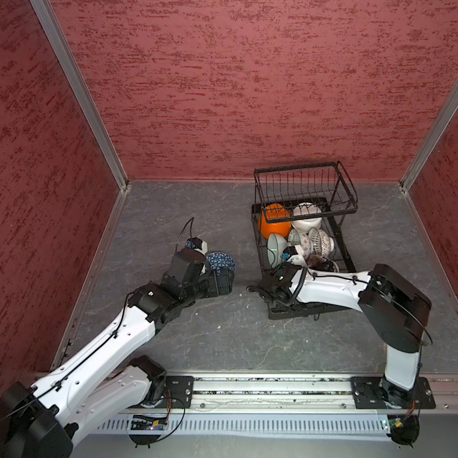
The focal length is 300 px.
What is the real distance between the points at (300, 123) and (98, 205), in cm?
79.3
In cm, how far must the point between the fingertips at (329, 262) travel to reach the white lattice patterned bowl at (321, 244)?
8.1
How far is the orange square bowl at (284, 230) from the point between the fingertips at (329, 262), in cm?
21.2
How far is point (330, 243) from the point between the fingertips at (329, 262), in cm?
11.0
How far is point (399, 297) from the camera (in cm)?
52.6
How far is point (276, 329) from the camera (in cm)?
86.0
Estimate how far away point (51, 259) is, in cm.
83.1
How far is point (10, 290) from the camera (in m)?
0.687
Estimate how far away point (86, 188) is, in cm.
100.8
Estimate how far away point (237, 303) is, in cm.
90.7
